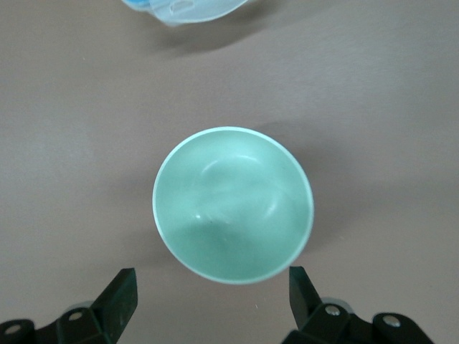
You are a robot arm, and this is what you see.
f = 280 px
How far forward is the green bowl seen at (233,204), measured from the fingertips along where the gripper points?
5 inches
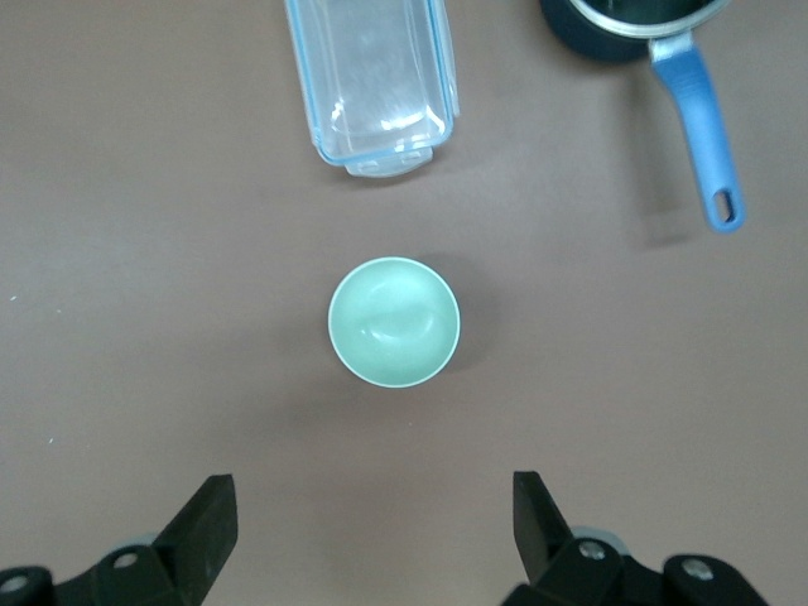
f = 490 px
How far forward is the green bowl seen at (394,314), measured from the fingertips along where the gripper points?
15 inches
